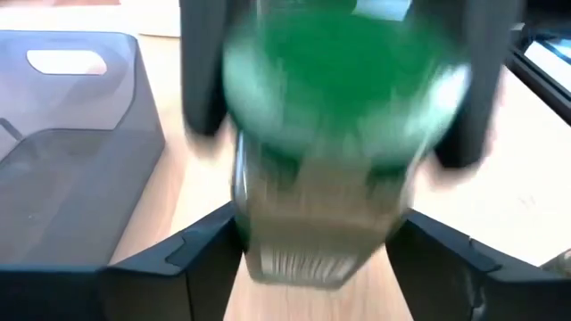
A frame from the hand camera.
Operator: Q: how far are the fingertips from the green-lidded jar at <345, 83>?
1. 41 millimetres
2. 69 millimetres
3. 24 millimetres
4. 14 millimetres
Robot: 2
